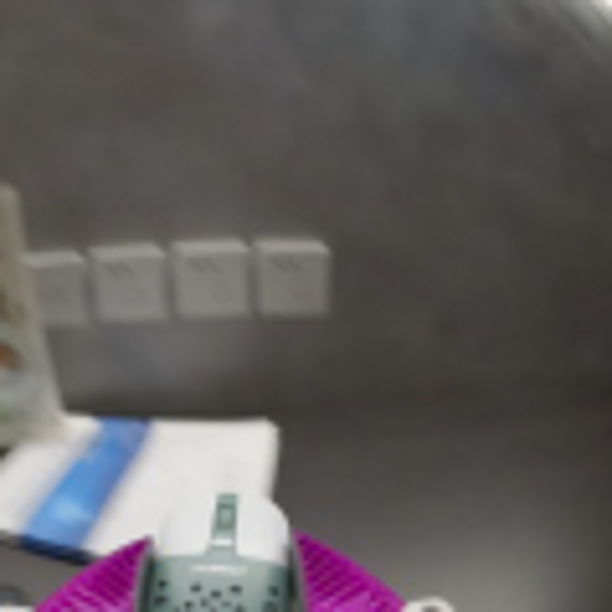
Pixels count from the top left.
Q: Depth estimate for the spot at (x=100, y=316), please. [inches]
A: 20.5 in
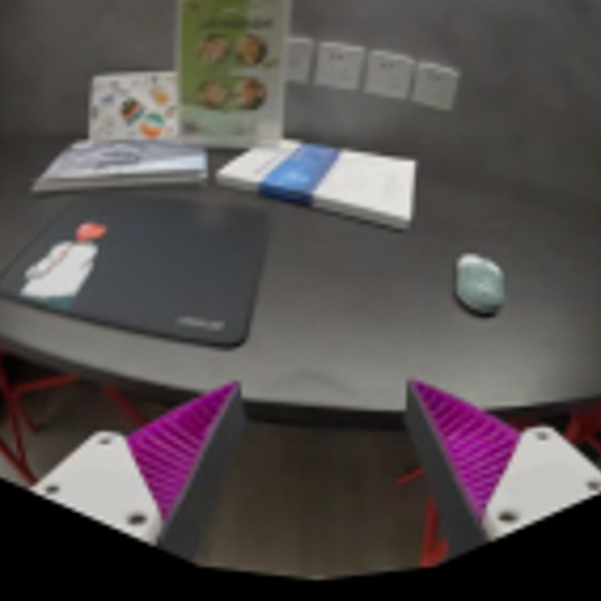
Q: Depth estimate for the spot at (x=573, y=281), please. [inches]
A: 18.7 in
